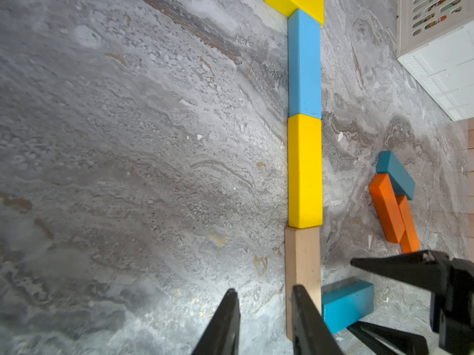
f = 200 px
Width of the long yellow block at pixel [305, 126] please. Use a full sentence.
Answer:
A grasp on the long yellow block at pixel [305, 126] requires a jaw opening of about 3.0 centimeters.
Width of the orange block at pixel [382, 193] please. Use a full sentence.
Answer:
A grasp on the orange block at pixel [382, 193] requires a jaw opening of about 2.9 centimeters.
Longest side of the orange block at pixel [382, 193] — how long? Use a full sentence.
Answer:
The object referred to as the orange block at pixel [382, 193] is roughly 8.9 centimeters long.
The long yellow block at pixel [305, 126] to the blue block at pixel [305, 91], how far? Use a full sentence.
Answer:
Between the long yellow block at pixel [305, 126] and the blue block at pixel [305, 91], the distance is 2.8 centimeters.
